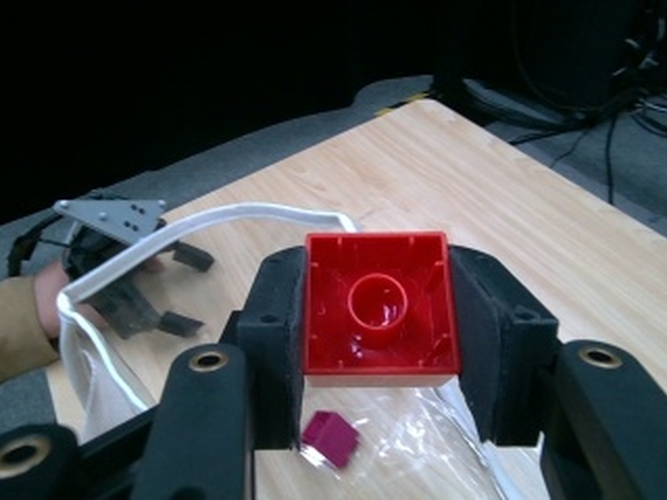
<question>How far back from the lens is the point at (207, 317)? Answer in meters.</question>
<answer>0.458 m from the camera.</answer>
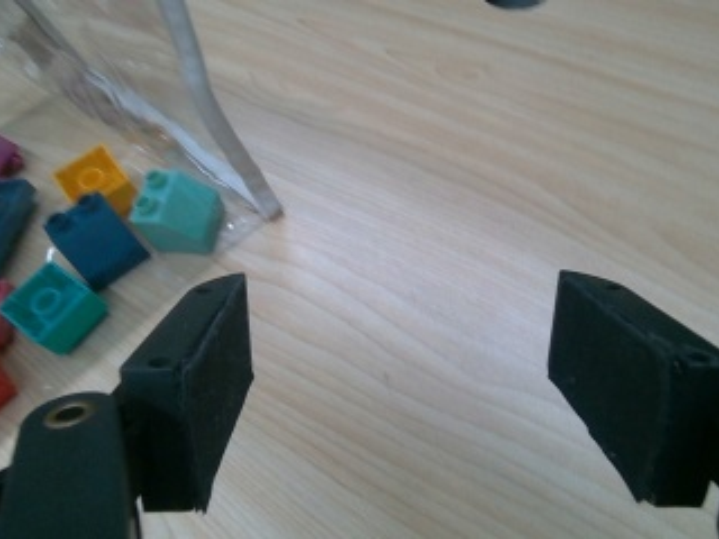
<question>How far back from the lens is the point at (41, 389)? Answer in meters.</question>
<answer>0.226 m from the camera.</answer>
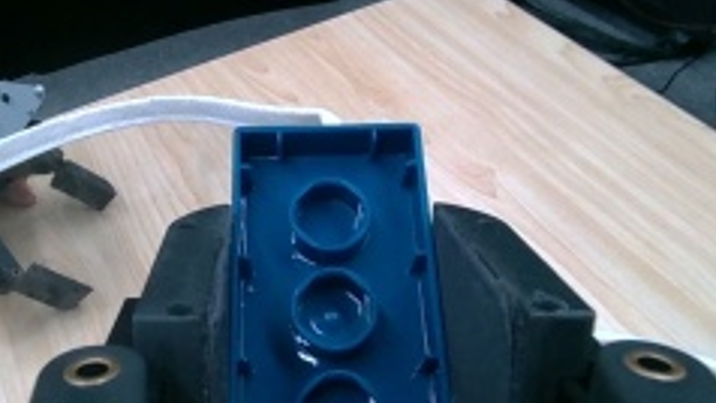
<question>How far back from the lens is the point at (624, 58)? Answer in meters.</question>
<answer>1.643 m from the camera.</answer>
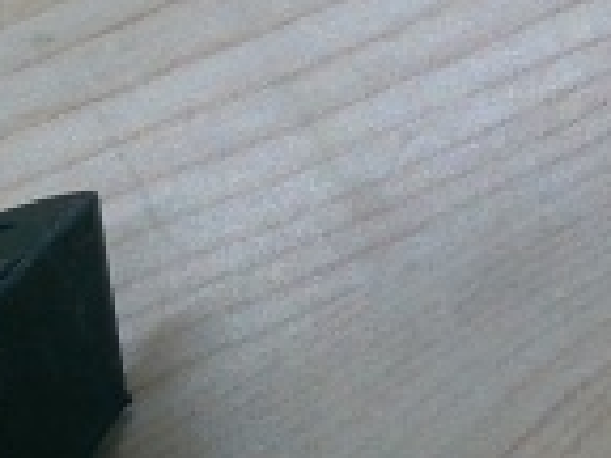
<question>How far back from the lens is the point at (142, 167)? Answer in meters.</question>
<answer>0.114 m from the camera.</answer>
